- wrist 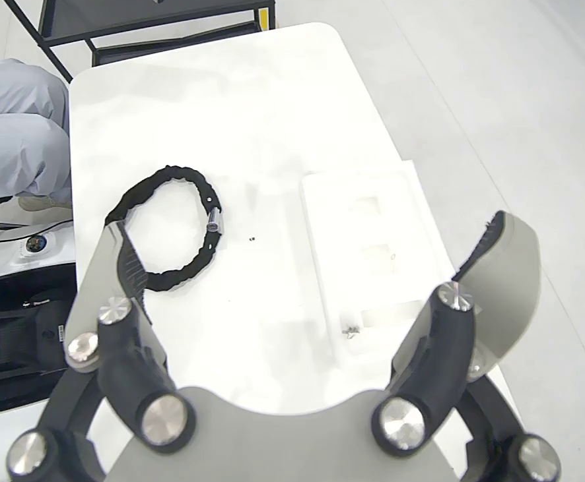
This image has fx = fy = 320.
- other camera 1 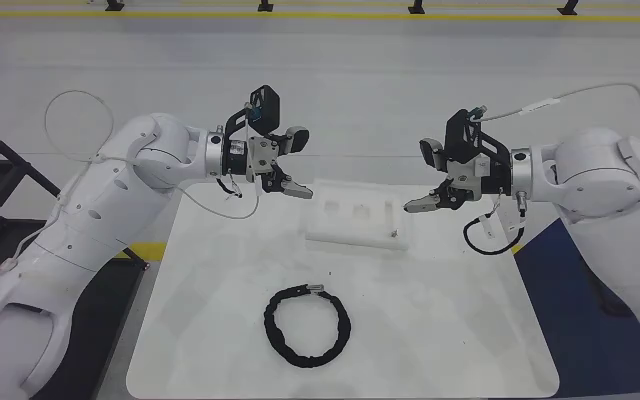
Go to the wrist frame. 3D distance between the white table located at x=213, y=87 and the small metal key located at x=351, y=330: 0.530 metres
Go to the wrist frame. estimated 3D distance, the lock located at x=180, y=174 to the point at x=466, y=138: 1.297 metres
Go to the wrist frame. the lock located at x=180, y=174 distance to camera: 0.543 metres
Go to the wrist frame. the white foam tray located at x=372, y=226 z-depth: 0.515 metres
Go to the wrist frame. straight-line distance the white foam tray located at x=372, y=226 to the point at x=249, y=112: 0.329 metres
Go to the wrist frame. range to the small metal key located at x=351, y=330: 0.469 metres
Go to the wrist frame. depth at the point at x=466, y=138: 1.331 metres
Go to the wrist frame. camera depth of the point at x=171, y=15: 0.935 metres
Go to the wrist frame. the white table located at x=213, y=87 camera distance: 0.617 metres
